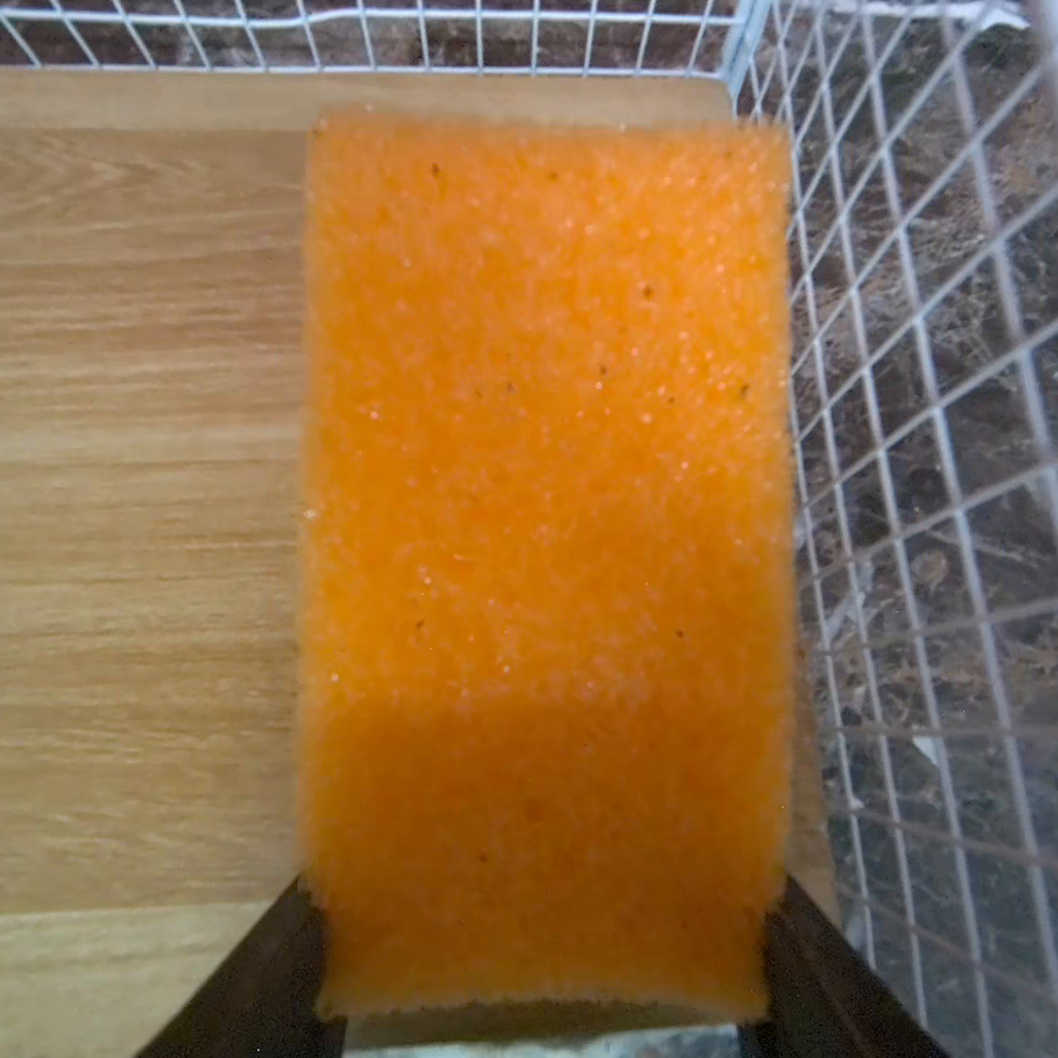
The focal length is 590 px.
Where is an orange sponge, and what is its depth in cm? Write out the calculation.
Pixel: (547, 721)
Opposite edges: (304, 564), (792, 570)
Apparent size = √((792 − 304)² + (570 − 564)²) = 488 px
True size ≈ 6.5 cm
Depth = focal length × true size ÷ apparent size = 590 × 6.5 ÷ 488 = 7.9 cm
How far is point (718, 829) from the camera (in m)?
0.077
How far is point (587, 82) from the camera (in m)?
0.146
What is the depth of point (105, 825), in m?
0.104
